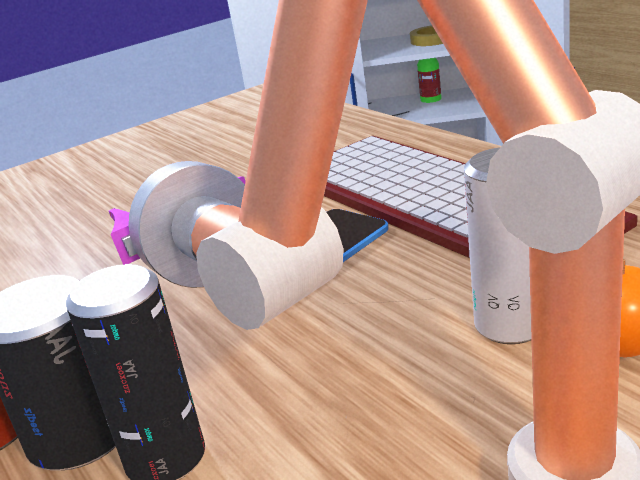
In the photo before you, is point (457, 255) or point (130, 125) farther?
point (130, 125)

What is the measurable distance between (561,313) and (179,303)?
0.403m

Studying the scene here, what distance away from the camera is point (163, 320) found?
0.444m

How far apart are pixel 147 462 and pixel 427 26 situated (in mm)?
1696

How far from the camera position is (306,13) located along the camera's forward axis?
1.126ft

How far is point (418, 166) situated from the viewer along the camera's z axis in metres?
0.821

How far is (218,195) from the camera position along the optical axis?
506mm

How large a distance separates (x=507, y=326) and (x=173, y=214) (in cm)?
24.4

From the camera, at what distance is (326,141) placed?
1.213 ft

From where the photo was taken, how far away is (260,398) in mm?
542

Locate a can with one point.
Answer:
(137, 371)

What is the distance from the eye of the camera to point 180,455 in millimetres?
472

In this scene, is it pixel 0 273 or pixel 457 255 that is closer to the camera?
pixel 457 255

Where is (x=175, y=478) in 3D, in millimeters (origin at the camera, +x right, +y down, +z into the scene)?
(-89, 147, 476)

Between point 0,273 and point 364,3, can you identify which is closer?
point 364,3

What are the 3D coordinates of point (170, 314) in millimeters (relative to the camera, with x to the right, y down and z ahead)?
(-128, 64, 661)

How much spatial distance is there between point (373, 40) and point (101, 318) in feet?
5.659

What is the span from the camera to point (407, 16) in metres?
2.009
